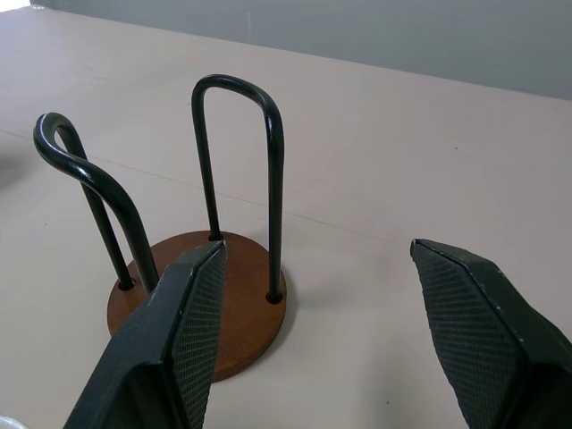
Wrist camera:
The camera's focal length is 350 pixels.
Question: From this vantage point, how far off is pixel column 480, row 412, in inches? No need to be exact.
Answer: 3 in

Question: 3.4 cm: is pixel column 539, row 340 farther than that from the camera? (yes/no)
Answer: yes

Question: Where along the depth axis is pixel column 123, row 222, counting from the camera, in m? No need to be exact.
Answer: 0.11 m

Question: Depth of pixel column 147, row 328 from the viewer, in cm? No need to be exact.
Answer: 6 cm

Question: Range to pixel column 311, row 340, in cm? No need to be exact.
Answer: 20 cm

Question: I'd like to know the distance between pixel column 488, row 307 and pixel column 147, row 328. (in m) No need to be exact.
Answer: 0.06 m

